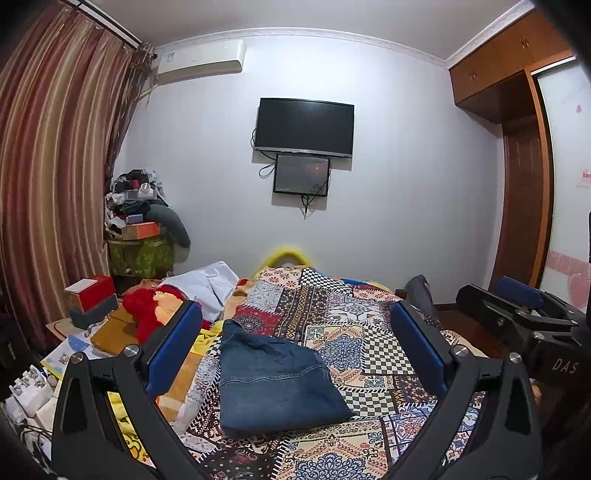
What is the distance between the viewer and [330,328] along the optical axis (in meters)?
0.636

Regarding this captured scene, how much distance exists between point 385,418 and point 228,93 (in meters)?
2.163

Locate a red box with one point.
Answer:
(92, 294)

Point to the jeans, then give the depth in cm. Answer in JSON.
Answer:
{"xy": [273, 384], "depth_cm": 36.2}

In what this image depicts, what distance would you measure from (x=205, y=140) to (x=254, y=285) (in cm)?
139.8

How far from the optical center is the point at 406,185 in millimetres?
1704

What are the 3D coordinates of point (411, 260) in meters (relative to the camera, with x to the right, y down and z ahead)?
(1.018, 0.193, 1.816)

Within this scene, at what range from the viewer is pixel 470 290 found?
103 millimetres

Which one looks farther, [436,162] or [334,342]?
[436,162]

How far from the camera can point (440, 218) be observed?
1.745 m

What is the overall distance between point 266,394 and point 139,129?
2.379m

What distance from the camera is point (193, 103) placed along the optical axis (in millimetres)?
1607

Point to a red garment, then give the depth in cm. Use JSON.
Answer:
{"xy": [148, 314], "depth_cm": 57.8}

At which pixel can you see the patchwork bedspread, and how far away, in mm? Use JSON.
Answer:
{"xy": [373, 355], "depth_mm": 521}

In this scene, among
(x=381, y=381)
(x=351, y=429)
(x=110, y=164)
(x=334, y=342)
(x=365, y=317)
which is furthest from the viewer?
(x=110, y=164)

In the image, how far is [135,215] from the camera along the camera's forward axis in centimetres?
129.0

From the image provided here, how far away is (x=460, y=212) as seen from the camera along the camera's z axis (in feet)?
5.667

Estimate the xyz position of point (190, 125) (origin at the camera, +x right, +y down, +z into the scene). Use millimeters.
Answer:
(-912, -978, 1644)

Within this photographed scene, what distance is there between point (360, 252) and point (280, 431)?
1632 millimetres

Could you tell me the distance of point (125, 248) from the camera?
4.345 ft

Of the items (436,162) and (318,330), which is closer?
(318,330)
